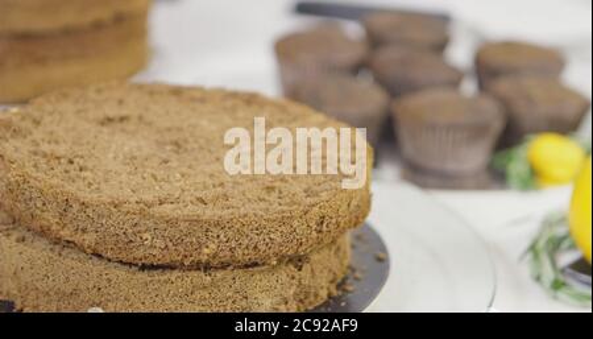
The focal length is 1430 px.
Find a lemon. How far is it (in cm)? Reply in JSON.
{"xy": [555, 158], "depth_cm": 88.4}
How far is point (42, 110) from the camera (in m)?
0.73
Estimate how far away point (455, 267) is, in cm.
72.4
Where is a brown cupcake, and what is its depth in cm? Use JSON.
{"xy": [448, 131], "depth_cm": 89.1}
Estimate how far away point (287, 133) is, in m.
0.73
